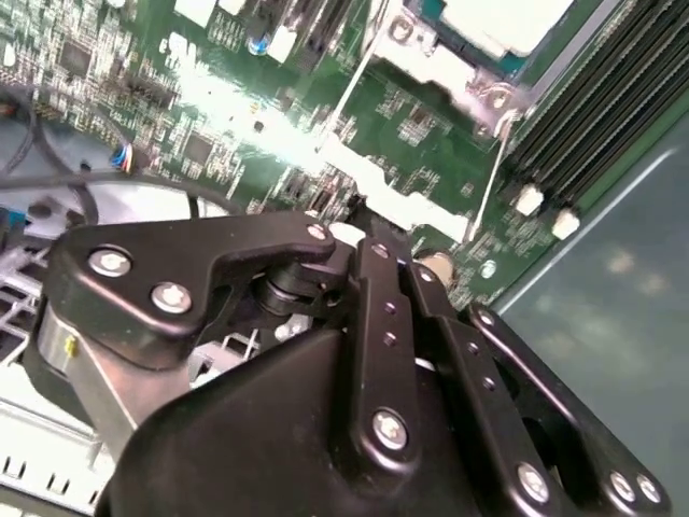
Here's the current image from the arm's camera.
Out of the cpu at column 506, row 19 and the point at column 146, row 75, closest to the camera is the cpu at column 506, row 19.
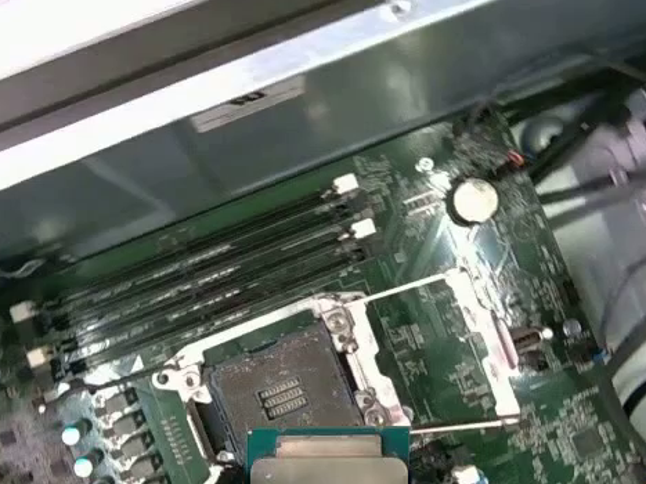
Out of the point at column 56, row 158 and the open socket at column 277, row 397, closest to the camera is the point at column 56, row 158.
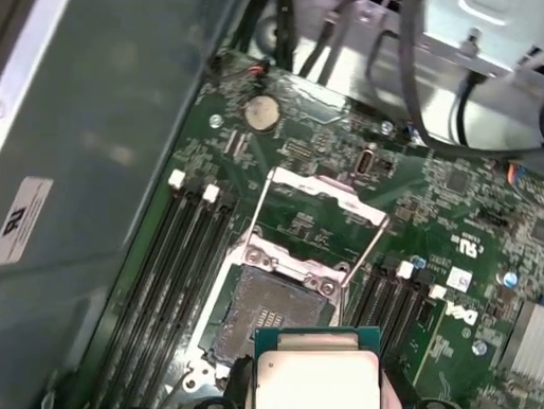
Out of the cpu at column 316, row 394 and the point at column 446, row 356, closest to the camera is the cpu at column 316, row 394.
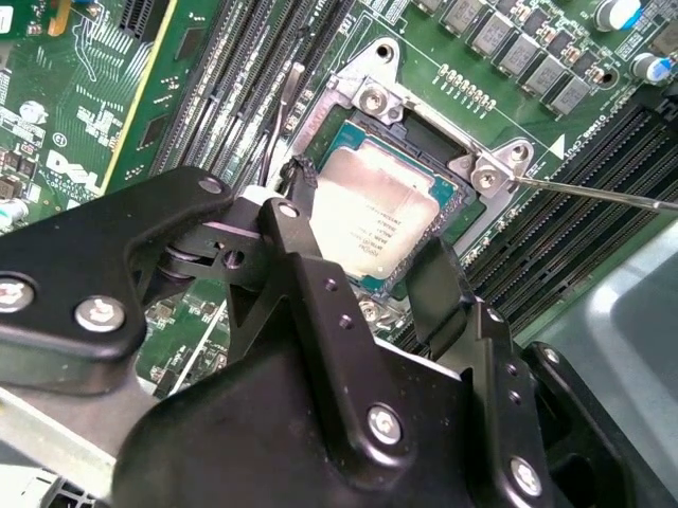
Out of the thin socket lever at column 599, row 193 and the point at column 553, row 309, closest to the camera is the thin socket lever at column 599, row 193.
